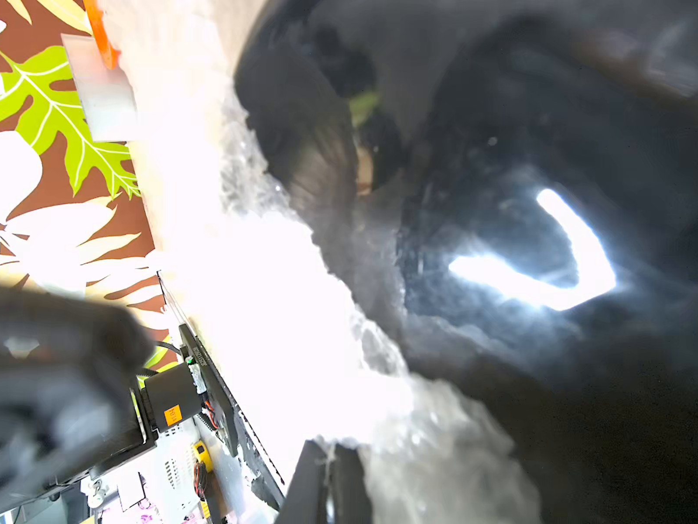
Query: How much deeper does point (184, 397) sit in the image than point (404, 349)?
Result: 25.9 cm.
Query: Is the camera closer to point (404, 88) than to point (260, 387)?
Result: Yes.
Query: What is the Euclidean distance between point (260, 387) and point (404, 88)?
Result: 19.5 cm.
